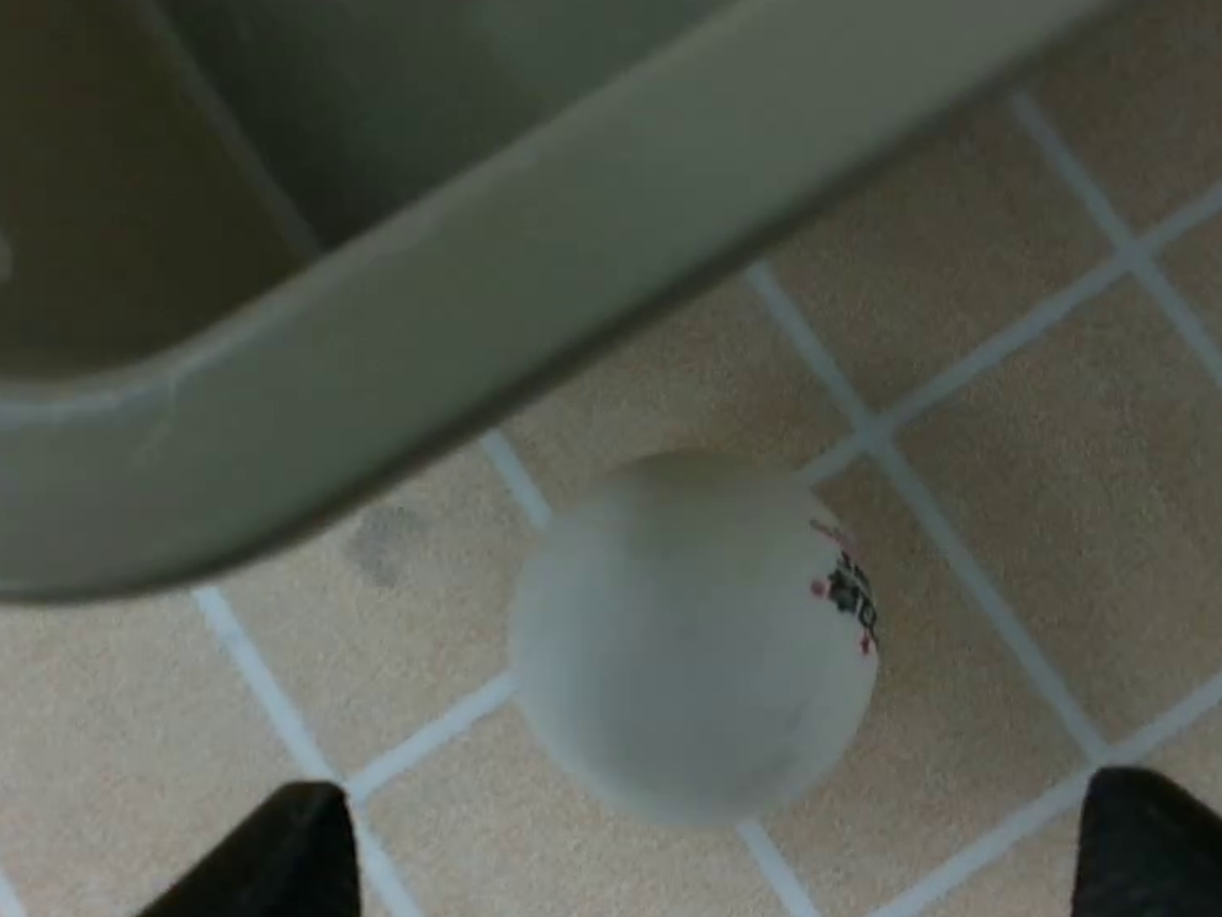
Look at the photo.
Input: How wide must the gripper open to fit around the printed ball at (696, 638)?
a) 0.038 m b) 0.012 m c) 0.006 m d) 0.021 m
Output: a
Input: Please tell me the depth of the printed ball at (696, 638) as seen from the camera.
a) 0.146 m b) 0.071 m
Output: a
